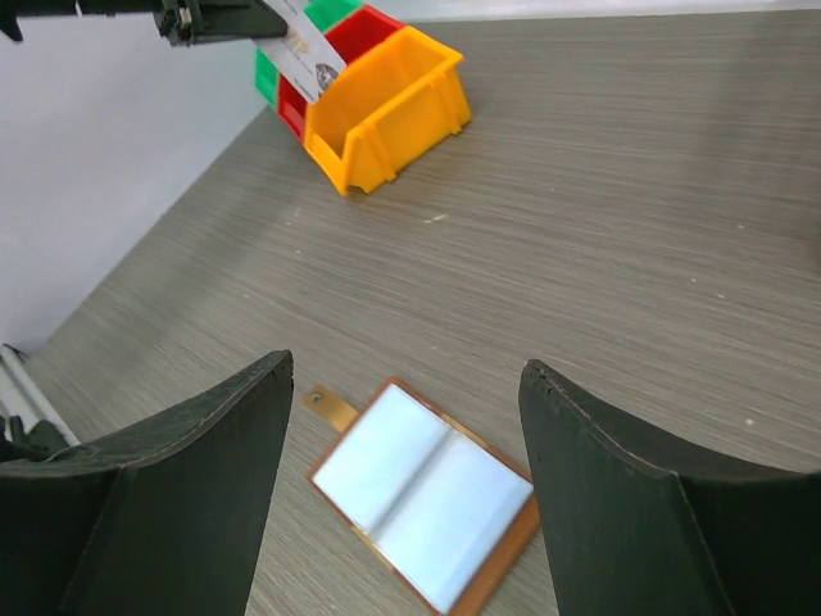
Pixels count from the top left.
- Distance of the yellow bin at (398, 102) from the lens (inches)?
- It's 19.4 inches away.
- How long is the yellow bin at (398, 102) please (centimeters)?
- About 19.2 centimeters, I think.
